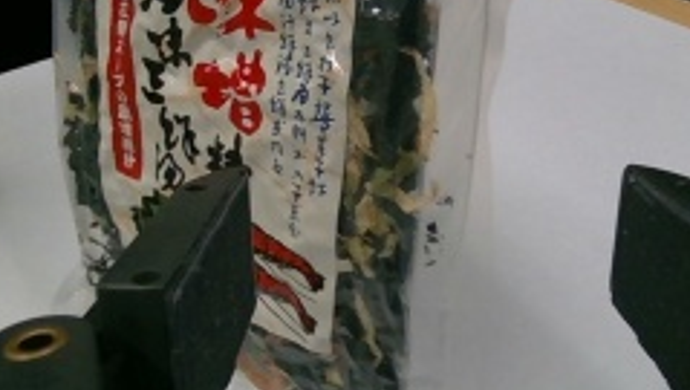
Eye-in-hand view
[INFO] lens-to-spot at pixel x=596, y=368 distance: 24.1 cm
[INFO] the spot at pixel x=584, y=296 depth value: 26.7 cm
[INFO] the spot at pixel x=24, y=192 depth value: 37.5 cm
[INFO] measured depth of the spot at pixel x=674, y=249: 8.2 cm
